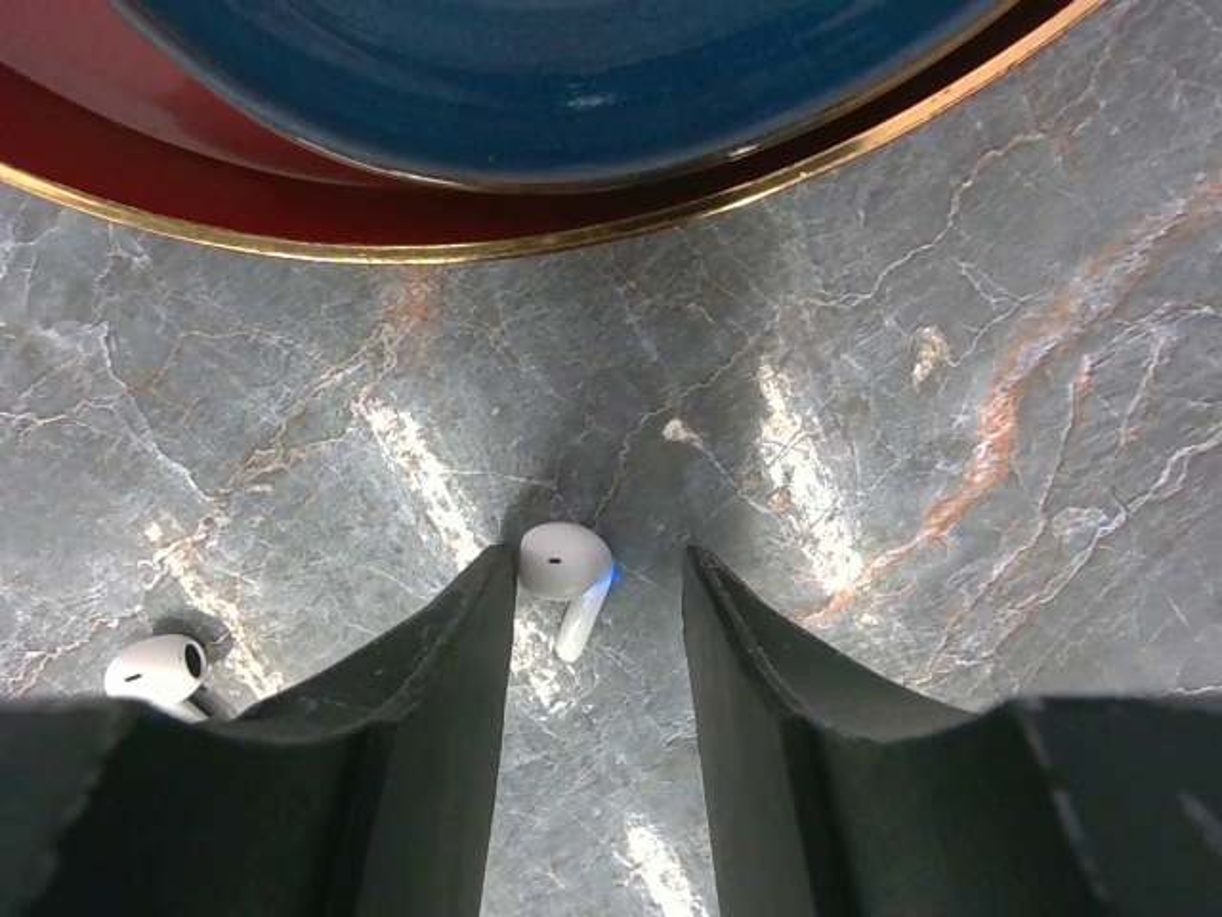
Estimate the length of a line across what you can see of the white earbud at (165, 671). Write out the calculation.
Real size ≈ 1.7 cm
Edge pixels: (116, 656), (200, 683)
Apparent size = sqrt((200 - 116)^2 + (683 - 656)^2) = 88 px
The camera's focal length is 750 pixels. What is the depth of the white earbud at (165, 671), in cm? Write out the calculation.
Distance from the camera = focal length * real size / apparent size = 750 * 1.7 / 88 = 14.5 cm
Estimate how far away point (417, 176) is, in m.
0.098
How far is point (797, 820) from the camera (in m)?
0.061
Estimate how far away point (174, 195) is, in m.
0.113
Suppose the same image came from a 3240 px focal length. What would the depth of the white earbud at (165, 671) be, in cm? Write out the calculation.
Distance from the camera = focal length * real size / apparent size = 3240 * 1.7 / 88 = 62.6 cm
